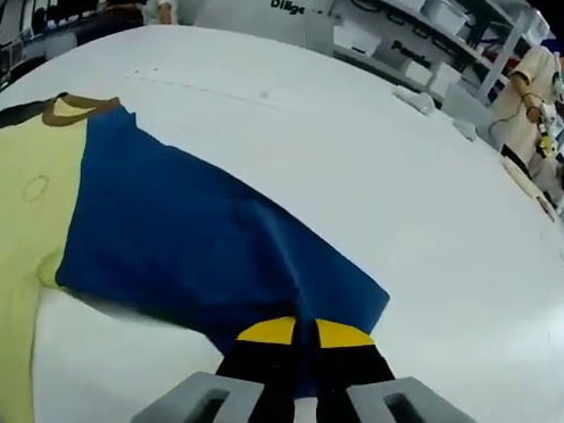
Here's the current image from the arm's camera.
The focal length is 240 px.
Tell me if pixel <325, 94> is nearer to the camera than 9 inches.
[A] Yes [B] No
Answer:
[B]
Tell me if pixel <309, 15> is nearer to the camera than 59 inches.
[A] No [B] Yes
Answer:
[B]
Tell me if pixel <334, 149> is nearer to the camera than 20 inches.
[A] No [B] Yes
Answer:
[B]
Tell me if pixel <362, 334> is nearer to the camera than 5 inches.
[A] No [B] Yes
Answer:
[B]
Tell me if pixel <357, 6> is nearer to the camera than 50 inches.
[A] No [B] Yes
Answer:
[A]
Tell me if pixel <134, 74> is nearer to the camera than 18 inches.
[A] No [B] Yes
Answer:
[B]
